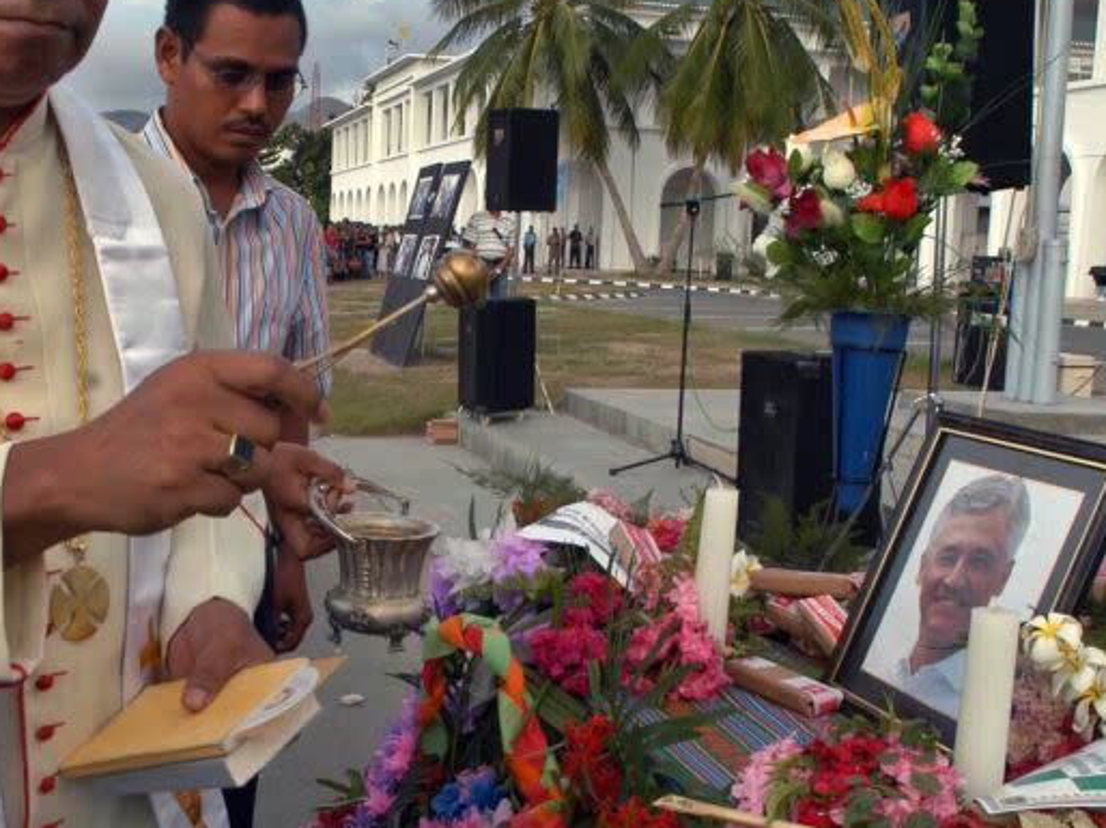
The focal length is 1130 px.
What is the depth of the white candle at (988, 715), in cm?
120.1
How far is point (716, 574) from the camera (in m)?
1.69
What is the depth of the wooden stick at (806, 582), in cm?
195.4
